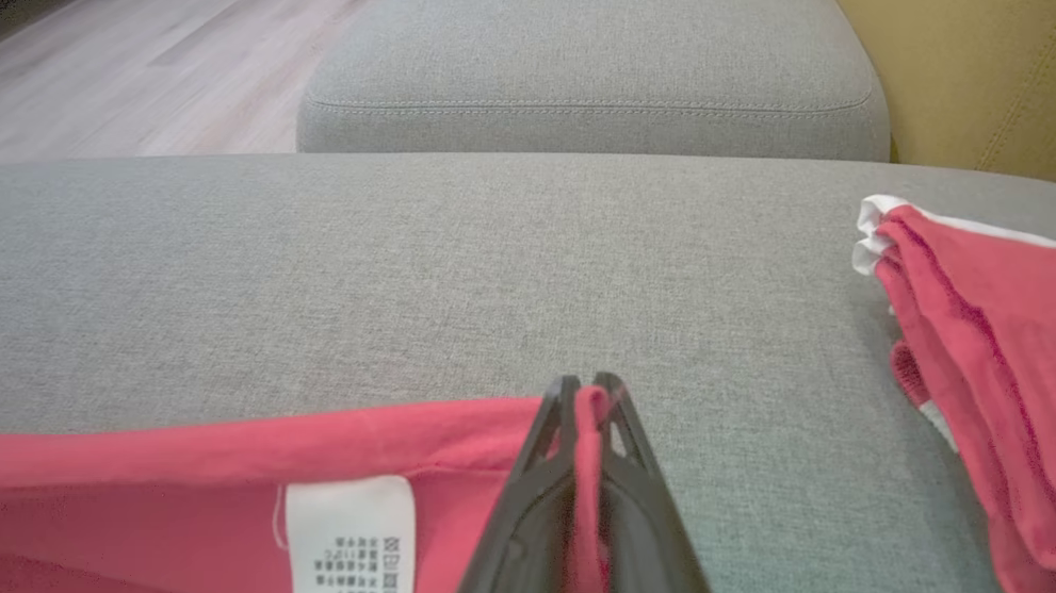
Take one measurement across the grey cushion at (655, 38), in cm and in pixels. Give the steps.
Physical size: about 49.3 cm
Opposite edges: (346, 34), (858, 42)
Size in the image = sqrt((858 - 346)^2 + (42 - 34)^2) = 512 px
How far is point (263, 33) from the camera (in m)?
1.479
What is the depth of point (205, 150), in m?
1.071
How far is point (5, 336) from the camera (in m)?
0.218
